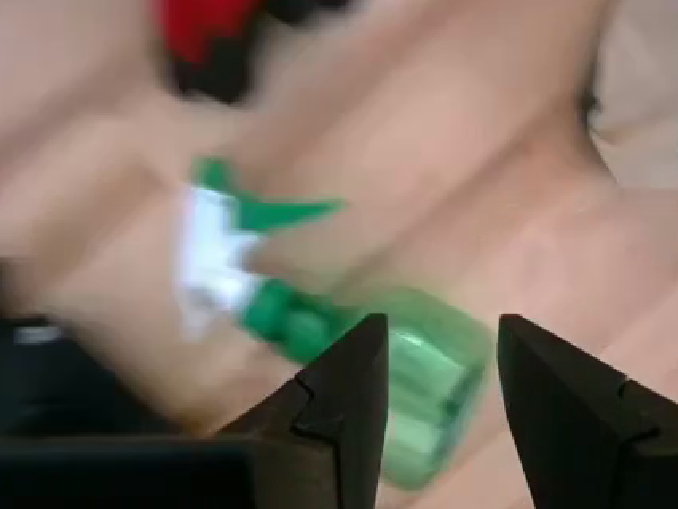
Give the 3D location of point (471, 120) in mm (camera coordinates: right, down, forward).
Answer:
(70, -71, 267)

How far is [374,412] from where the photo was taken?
0.285 feet

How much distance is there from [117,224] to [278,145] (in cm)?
8.6

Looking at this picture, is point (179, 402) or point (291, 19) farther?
point (179, 402)

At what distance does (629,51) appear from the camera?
0.873 ft

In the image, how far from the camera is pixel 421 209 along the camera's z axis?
27.5cm

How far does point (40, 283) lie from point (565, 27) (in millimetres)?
294

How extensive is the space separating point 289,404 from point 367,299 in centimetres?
21.4

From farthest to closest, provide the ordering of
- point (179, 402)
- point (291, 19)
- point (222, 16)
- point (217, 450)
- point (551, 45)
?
point (179, 402) > point (551, 45) > point (291, 19) > point (222, 16) > point (217, 450)

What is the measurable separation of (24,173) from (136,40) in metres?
0.08

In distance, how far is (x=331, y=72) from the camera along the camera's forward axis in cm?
25.6

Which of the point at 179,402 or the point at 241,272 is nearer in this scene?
the point at 241,272

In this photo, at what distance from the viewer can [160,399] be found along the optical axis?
0.927 ft

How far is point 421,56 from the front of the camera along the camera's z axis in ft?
0.85

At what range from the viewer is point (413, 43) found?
25.6 cm

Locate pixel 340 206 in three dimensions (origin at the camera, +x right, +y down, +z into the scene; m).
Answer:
(0.002, -0.025, 0.270)

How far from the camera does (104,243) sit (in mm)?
263

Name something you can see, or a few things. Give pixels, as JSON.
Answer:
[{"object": "spray bottle", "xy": [420, 364]}]
